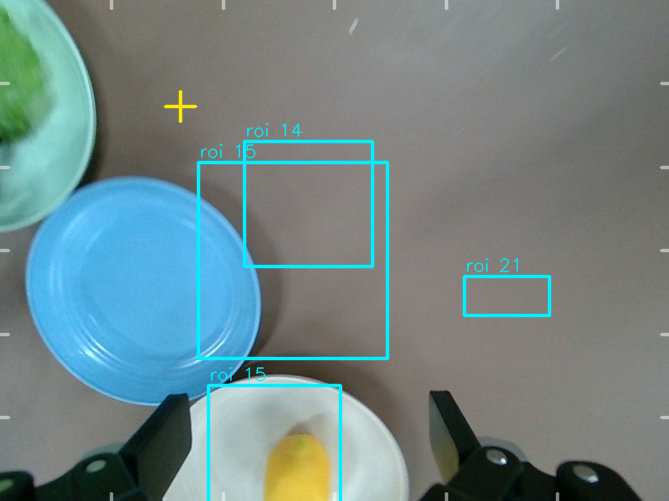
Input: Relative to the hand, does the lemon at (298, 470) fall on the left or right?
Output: left
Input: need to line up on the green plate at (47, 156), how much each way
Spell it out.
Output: left: nine inches; up: five inches
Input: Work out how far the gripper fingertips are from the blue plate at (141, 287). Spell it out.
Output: ten inches
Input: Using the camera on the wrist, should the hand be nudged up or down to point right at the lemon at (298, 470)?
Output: down
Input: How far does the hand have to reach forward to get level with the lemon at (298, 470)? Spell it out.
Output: six inches
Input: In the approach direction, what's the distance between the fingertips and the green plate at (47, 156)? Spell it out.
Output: seven inches
